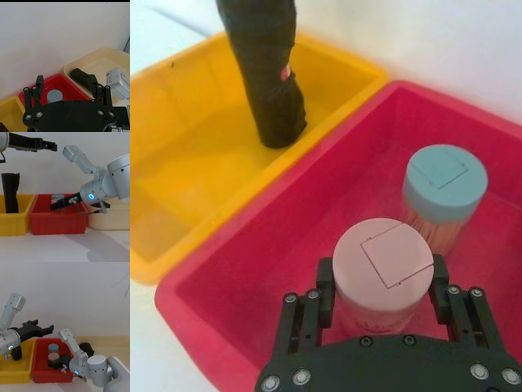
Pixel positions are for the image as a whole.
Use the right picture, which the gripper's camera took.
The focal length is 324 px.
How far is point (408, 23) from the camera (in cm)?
26.6
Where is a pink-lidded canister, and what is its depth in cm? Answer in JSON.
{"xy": [382, 264], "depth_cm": 15.7}
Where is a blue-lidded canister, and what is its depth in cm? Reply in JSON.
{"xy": [445, 182], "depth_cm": 19.2}
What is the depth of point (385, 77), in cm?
28.0
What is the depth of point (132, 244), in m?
0.251
